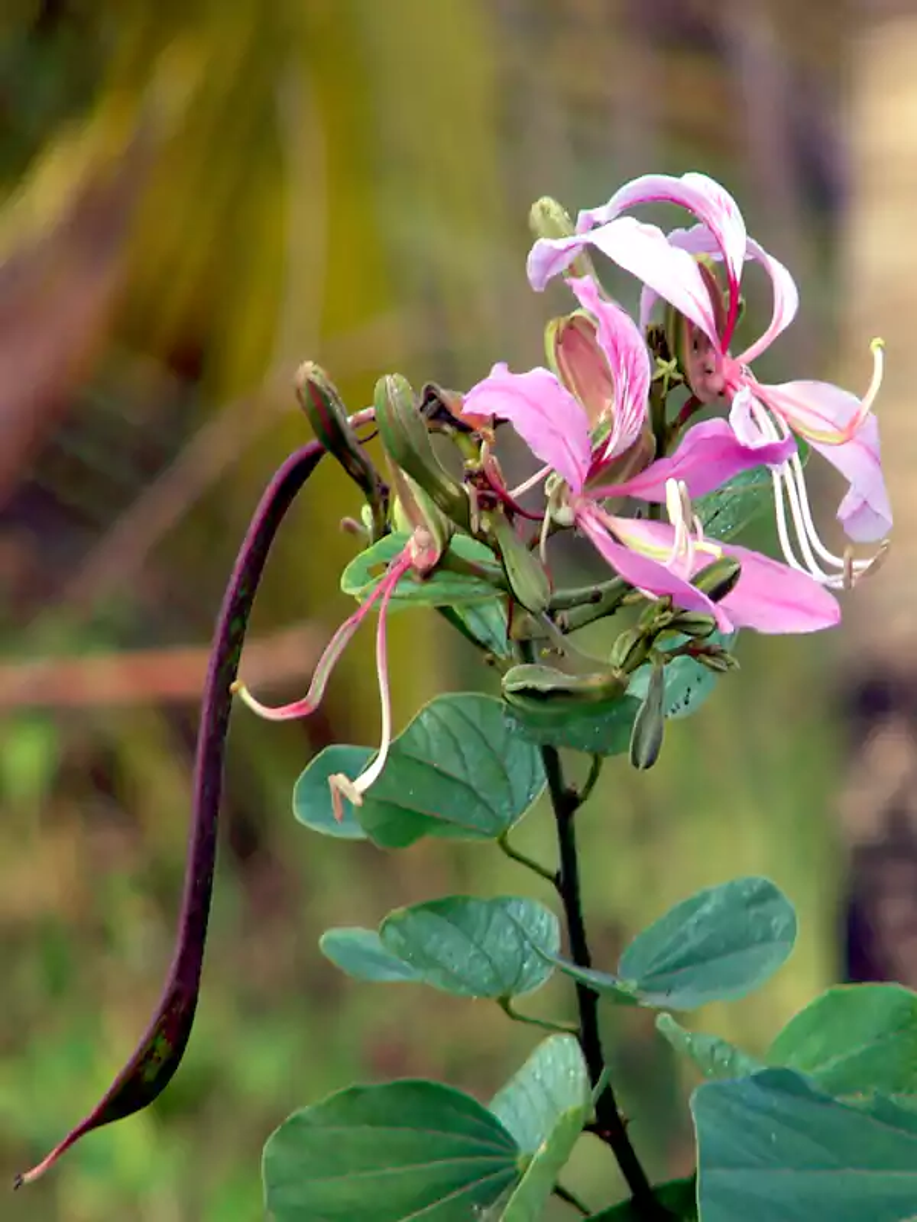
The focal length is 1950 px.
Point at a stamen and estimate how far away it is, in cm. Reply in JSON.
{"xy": [384, 694], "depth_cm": 45.0}
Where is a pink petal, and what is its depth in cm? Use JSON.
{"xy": [702, 463], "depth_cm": 43.0}
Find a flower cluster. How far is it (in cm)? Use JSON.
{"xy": [628, 445], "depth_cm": 43.5}
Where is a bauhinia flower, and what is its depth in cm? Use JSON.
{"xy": [734, 373], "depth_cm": 45.3}
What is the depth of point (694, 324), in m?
0.451
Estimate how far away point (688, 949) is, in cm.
49.2
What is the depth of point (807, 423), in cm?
45.6
